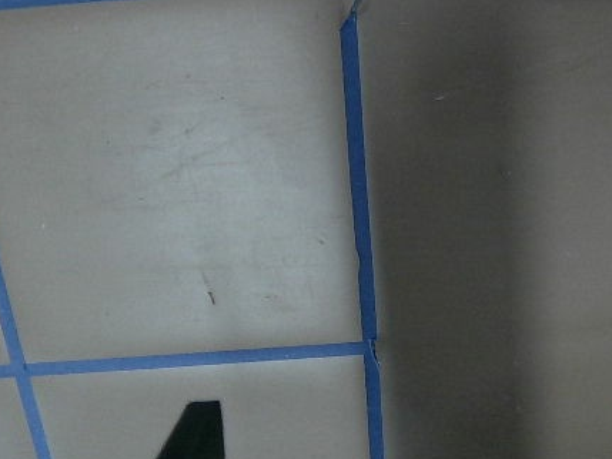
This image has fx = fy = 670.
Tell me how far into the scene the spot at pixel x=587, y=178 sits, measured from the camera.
Maybe 40.5 cm.
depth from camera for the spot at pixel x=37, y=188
43.4 cm, roughly.
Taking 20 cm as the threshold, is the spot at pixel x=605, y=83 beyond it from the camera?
Yes.
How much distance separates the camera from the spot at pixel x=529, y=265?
It's about 43.0 cm away.
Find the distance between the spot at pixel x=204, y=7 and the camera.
38.4 cm or so.
